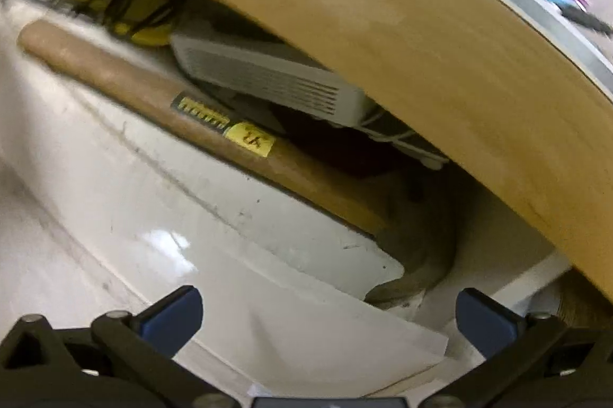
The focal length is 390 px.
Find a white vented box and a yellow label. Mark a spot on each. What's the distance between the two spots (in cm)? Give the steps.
White vented box: pixel (273, 71), depth ≈ 22.0 cm
Yellow label: pixel (243, 133), depth ≈ 21.9 cm
Offset in the image plane ≈ 4.0 cm
Depth offset = 22.0 − 21.9 = 0.1 cm
Straight-line distance = √(offset in the image plane² + depth offset²) = √(4.0² + 0.1²) = 4.0 cm
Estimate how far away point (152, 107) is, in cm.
20.9
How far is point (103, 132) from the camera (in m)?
0.206
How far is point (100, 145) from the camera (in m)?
0.201
